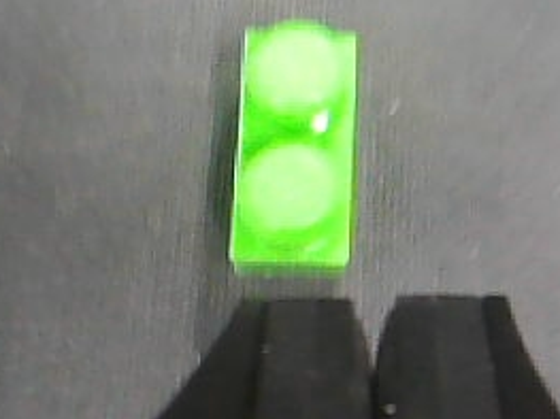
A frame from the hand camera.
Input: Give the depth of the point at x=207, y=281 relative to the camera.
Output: roughly 310 mm
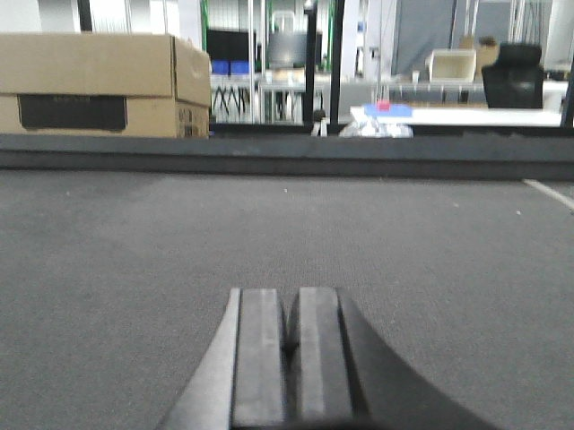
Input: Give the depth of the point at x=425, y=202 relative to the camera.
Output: roughly 759 mm
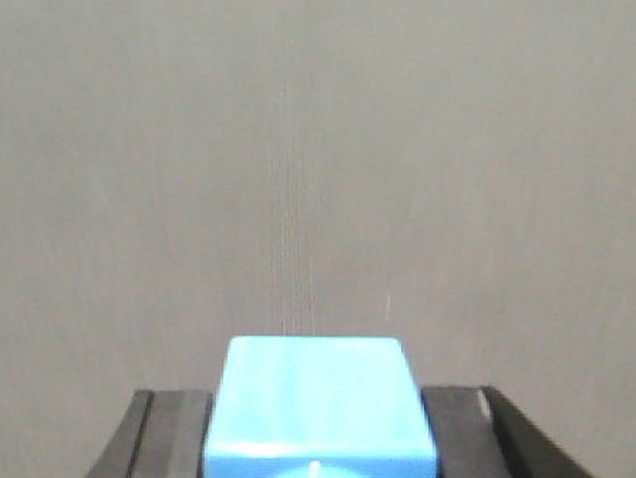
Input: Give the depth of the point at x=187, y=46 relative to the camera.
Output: roughly 535 mm
